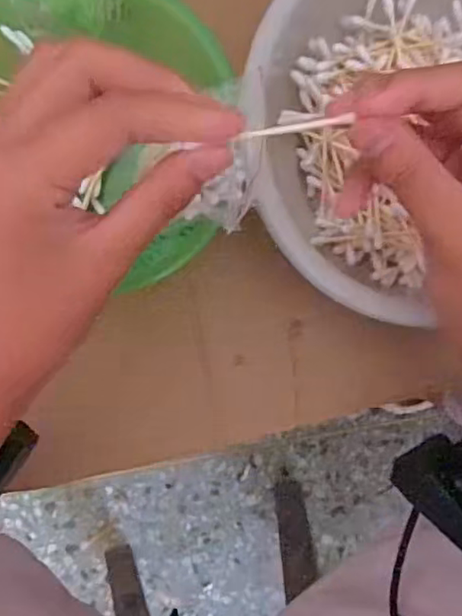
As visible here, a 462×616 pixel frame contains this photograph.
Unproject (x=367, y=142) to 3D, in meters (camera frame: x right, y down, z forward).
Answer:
(0.049, -0.057, 0.221)

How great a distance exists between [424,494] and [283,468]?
1.661ft

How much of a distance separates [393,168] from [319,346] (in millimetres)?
152

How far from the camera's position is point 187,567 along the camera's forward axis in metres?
0.757

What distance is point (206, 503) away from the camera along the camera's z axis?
773mm

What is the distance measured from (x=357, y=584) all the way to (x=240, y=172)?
0.313m

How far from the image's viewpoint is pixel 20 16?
1.065ft

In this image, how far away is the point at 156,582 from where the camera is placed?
0.751 metres

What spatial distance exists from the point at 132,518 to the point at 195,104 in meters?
0.670

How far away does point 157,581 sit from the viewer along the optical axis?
75.0cm

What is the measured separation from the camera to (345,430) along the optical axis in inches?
31.49

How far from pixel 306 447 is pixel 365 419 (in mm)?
89

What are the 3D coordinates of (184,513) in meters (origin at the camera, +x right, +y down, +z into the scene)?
(-0.062, 0.283, 0.766)

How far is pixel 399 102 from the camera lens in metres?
0.215

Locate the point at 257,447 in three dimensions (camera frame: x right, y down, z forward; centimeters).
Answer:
(3.7, 19.6, 78.7)

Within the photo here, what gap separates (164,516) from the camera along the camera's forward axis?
29.97 inches

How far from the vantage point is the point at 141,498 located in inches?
30.16
